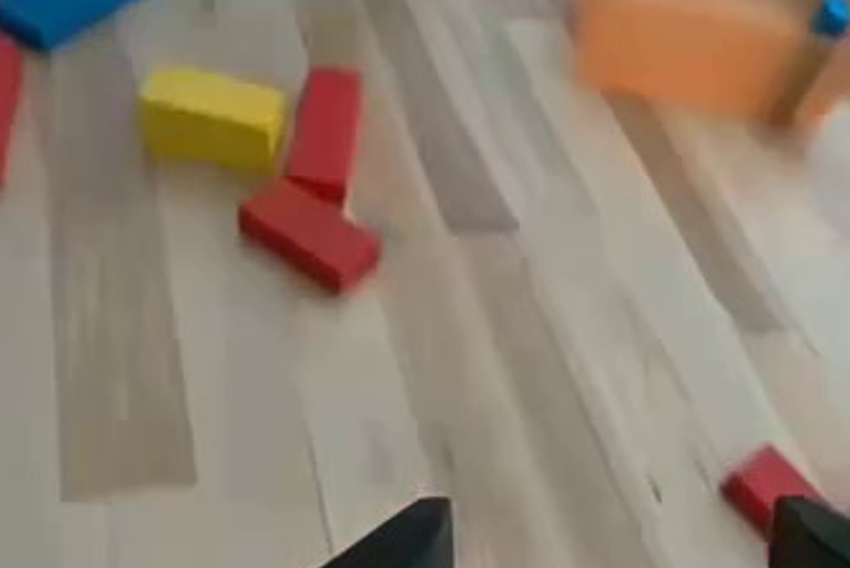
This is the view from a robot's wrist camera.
Prompt: Where, right or left, would the yellow block at (209, 118) be in a left-right mirrored copy of the picture?
A: right B: left
Response: A: right

Prompt: Which direction, left or right, in the camera's frame, would you tell someone to slide the yellow block at (209, 118) so it sits level with the gripper side to side?
A: right B: left
Response: A: right

